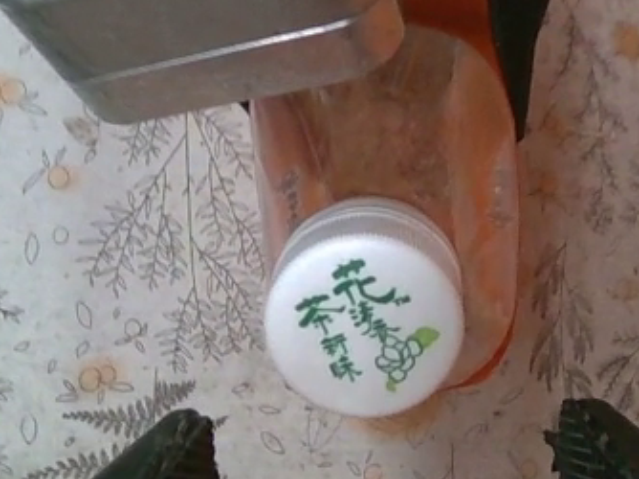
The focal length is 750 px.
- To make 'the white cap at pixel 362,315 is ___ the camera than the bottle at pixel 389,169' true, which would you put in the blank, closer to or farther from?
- Closer to
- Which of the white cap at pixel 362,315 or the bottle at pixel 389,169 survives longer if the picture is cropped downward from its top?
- The white cap
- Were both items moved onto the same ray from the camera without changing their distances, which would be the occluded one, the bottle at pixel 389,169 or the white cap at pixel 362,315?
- The bottle
